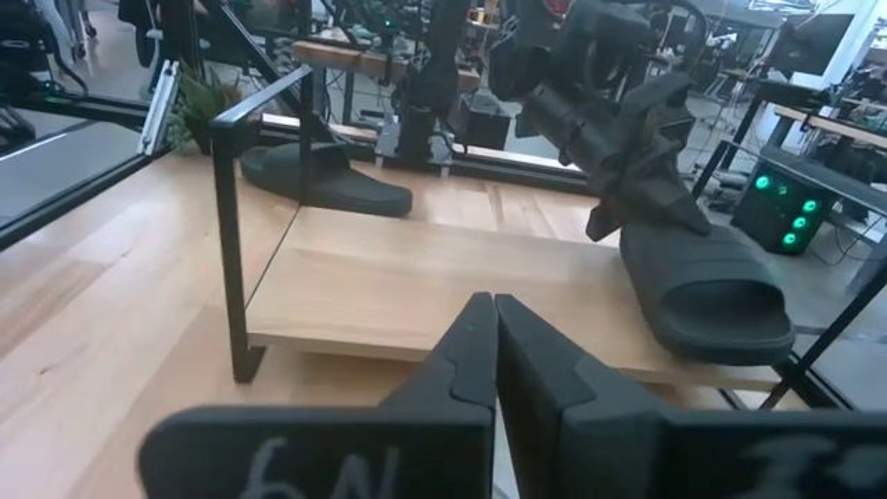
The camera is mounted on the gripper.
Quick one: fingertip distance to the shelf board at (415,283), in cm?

26.1 centimeters.

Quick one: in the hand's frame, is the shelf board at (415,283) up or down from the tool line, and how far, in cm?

Down 10.1 centimeters.

